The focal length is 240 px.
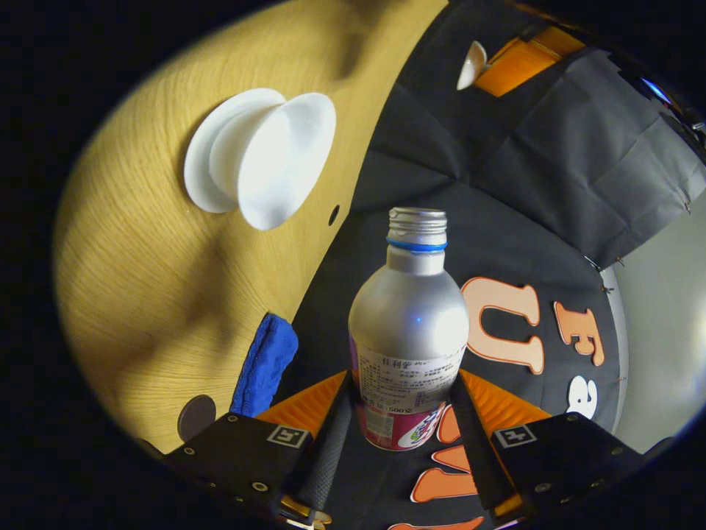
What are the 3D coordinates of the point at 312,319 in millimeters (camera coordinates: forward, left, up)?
(516, 94, -136)

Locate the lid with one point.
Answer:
[473, 65]

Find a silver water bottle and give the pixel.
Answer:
[409,317]

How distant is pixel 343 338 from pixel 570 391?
77.0 cm

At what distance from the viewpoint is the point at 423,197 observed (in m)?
0.719

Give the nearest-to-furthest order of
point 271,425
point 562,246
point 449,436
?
point 271,425 → point 449,436 → point 562,246

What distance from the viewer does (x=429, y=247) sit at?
0.089m

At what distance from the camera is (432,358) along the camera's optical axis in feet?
0.282

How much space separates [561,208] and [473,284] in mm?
630

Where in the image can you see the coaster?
(195, 416)

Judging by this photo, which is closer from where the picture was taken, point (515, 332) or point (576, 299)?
point (515, 332)

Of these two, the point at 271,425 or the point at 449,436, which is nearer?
the point at 271,425

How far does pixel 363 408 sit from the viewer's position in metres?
0.115

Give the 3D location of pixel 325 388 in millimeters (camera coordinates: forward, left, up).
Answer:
(120, 20, -80)

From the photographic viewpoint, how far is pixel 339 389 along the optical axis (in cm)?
11.9

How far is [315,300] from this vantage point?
1.770 ft

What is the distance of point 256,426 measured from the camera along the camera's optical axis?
2.76 inches

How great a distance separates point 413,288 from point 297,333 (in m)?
0.465

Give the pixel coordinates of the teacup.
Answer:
(263,158)

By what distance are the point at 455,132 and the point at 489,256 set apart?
19.91 inches

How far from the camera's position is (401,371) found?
9.0 centimetres
